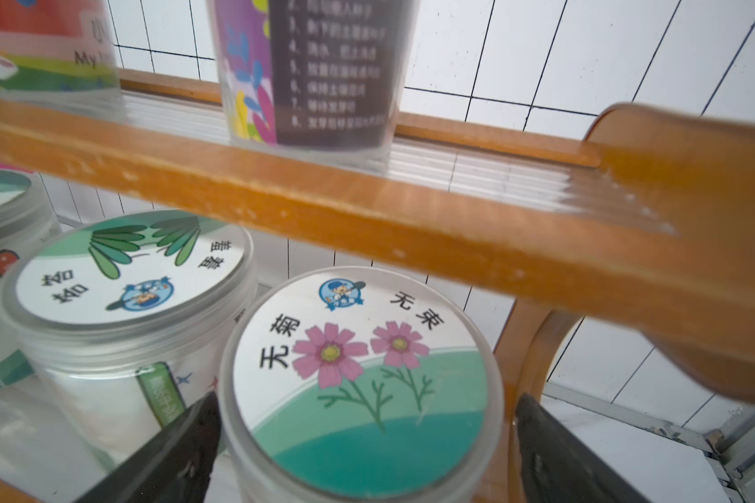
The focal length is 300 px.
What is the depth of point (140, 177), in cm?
6.1
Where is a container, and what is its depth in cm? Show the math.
Location: (361, 382)
Edge pixels: (220, 392), (502, 389)
Apparent span = √((502 - 220)² + (392 - 389)²) = 282 px
Real span ≈ 7.7 cm
Distance = focal length × real span / apparent span = 300 × 7.7 / 282 = 8.2 cm
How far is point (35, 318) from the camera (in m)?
0.094
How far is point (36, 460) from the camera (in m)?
0.137
